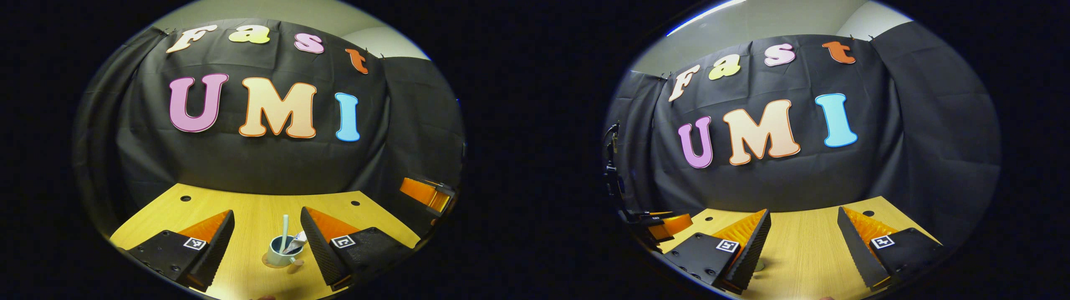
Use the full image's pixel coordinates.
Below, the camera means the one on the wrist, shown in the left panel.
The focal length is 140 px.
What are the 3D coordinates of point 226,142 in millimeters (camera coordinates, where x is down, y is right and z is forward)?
(-49, -169, 543)

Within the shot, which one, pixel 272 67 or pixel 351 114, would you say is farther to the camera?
pixel 351 114

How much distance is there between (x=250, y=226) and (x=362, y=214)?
0.509 meters

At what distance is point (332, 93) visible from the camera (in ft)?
1.795

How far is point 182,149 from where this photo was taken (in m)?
0.525

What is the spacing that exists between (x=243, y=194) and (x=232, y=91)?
516mm

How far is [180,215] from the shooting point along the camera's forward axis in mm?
366

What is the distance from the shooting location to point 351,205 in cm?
53.6

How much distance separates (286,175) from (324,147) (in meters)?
0.243

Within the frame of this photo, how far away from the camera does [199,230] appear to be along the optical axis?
82 mm

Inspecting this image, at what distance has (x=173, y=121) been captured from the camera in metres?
0.486

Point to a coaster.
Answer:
[267, 265]

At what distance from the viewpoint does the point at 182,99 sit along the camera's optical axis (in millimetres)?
469

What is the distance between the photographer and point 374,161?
0.652 meters

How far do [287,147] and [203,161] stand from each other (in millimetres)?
383

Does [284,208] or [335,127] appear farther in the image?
[335,127]

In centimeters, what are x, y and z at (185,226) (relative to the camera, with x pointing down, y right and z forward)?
(28.3, -27.0, 31.9)

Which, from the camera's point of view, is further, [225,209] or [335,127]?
[335,127]
